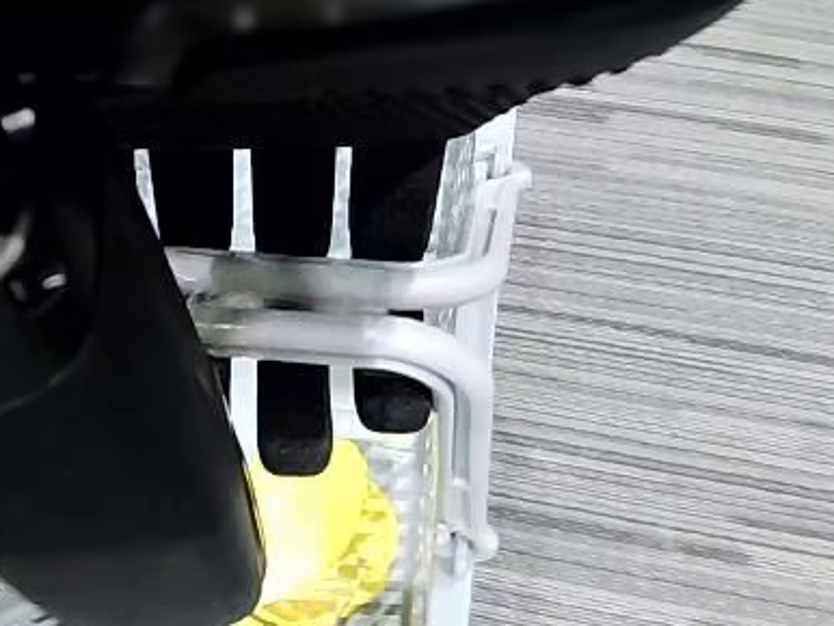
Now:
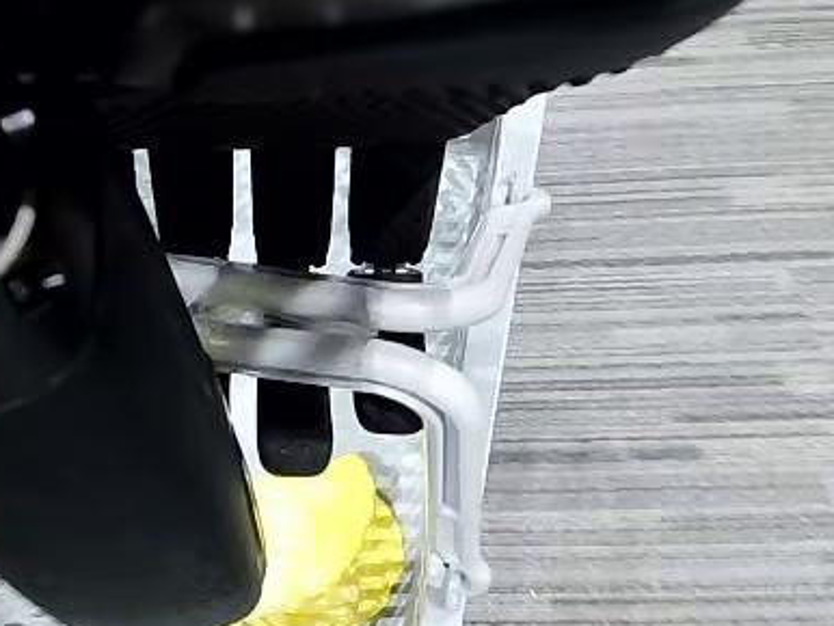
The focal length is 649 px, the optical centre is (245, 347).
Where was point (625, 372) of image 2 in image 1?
[685, 455]
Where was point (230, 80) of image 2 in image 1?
on the gripper
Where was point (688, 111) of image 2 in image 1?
[805, 191]
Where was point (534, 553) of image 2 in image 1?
[554, 623]
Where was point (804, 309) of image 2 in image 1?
out of view
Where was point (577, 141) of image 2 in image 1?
[683, 200]
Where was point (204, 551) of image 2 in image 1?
on the gripper
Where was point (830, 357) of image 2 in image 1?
out of view
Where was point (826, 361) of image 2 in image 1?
out of view
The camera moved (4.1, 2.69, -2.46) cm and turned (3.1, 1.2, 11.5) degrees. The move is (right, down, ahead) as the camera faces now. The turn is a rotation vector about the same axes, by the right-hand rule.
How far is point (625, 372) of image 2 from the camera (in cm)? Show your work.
Match in image 1: (685, 455)
Lens distortion: small
Corrected for the turn = (685, 455) rotated by (-3.1, -1.2, -11.5) degrees = (684, 401)
Parallax in x = 684 - 625 = 59 px
Pixels from centre = 684 - 245 = 439 px
Depth = (focal length * move right - pixels from centre * move ahead) / parallax = (649 * 4.1 - 439 * (-2.46)) / 59 = (2660.9 - (-1079.94)) / 59 = 3740.84 / 59 = 63.4 cm
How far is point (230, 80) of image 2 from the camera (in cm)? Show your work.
Match in image 1: it moves with the camera, so can't triangulate
Depth: about 5.5 cm
